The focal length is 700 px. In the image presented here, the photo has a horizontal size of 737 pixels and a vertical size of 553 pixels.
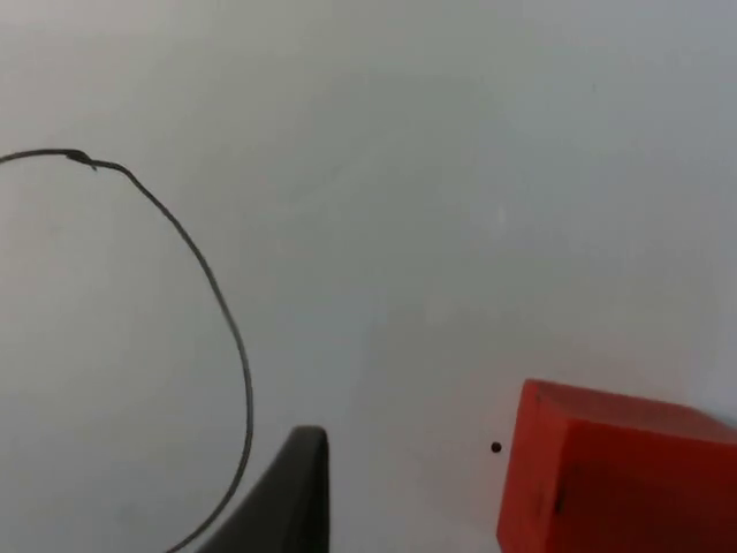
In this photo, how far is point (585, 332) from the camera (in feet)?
0.682

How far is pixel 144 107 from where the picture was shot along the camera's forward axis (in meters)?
0.215

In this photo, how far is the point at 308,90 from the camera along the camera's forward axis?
212 millimetres

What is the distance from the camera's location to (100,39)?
216mm

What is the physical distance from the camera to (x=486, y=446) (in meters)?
0.209

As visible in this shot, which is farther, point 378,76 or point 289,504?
point 378,76

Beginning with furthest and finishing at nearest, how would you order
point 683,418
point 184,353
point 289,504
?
point 184,353 → point 683,418 → point 289,504

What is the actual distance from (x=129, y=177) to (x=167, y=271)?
3.1cm

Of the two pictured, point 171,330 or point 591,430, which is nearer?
point 591,430

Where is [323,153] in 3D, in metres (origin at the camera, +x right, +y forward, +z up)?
(-0.013, 0.212, 0.043)

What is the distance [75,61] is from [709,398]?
0.214m

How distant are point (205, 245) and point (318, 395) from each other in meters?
0.057

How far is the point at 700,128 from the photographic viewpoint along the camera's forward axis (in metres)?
0.206

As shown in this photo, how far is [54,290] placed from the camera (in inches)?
8.47

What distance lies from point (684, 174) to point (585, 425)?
91 mm

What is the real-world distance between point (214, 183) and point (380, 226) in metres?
0.052

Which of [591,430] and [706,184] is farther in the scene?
[706,184]

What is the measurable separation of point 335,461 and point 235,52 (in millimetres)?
127

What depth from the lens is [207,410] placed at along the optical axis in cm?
21.3

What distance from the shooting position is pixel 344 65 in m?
0.212

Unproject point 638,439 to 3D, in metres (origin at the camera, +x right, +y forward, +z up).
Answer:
(0.061, 0.158, -0.032)

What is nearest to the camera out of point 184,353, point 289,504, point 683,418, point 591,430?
point 289,504

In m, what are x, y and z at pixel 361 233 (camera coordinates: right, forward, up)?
(-0.002, 0.211, 0.019)
